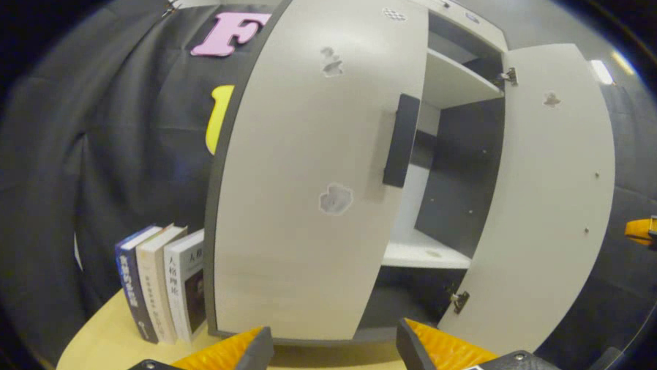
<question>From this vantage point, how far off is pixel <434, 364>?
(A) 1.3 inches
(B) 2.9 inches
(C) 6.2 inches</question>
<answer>B</answer>
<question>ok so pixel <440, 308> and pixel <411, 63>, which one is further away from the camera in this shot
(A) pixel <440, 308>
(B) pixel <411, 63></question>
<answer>A</answer>
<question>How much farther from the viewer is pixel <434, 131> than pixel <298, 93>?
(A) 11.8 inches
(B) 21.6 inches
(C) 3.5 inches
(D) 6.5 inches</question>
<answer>A</answer>
